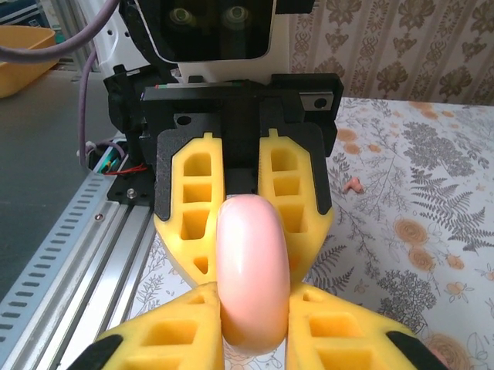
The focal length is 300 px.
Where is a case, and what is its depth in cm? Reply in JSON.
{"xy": [254, 270], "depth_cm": 7.6}
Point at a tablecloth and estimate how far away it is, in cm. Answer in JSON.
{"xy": [378, 212], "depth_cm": 40.7}
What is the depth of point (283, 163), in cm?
12.5
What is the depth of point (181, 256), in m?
0.105
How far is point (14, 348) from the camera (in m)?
0.274
